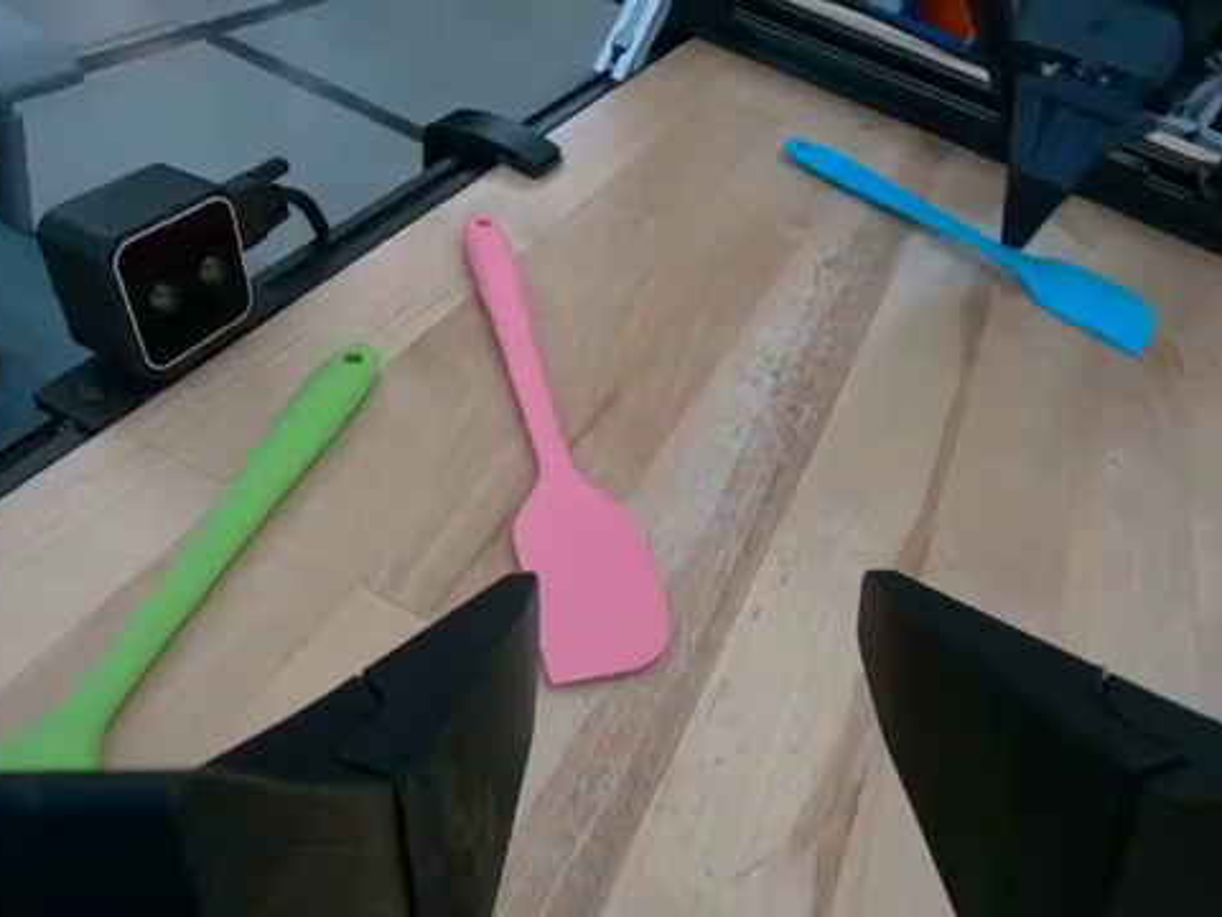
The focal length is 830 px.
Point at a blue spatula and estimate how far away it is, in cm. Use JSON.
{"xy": [976, 240], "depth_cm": 42.8}
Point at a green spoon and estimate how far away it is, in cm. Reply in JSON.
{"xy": [194, 592], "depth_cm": 20.6}
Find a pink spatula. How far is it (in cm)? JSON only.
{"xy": [558, 500], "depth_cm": 25.1}
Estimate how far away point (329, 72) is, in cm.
207.6
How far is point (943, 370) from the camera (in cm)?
34.7
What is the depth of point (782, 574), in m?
0.254
